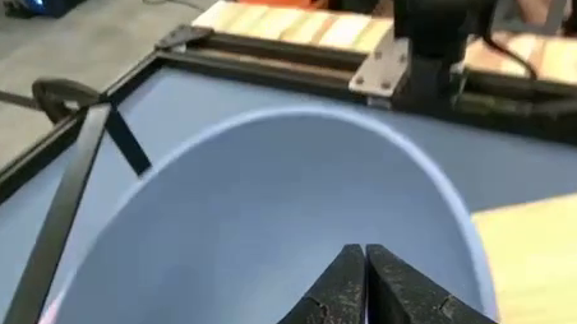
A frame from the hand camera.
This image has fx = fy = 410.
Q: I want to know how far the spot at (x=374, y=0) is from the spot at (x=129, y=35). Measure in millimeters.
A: 1346
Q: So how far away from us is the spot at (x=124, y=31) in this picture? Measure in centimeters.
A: 244.4
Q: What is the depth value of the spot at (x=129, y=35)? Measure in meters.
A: 2.407
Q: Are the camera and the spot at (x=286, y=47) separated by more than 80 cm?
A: No.
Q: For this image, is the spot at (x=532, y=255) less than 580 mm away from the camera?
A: Yes.
